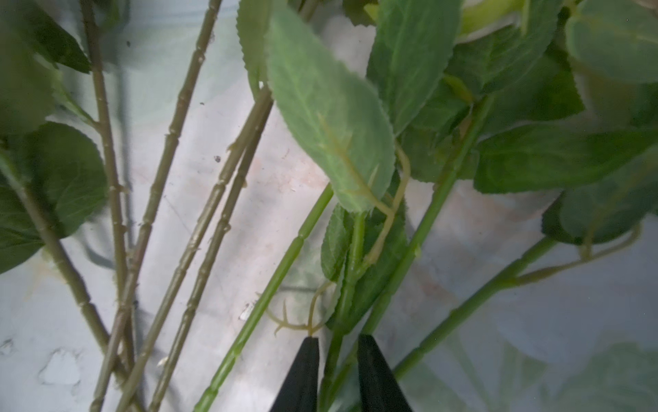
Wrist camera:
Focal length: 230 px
What planar move lines the claw up with the green stem at (216, 385), no forward motion? Round it. Reply in plain English. Shift it 5 cm left and 2 cm down.
Estimate the camera's range to the green stem at (216, 385). Round it. Reply in plain English. 10 cm or so.
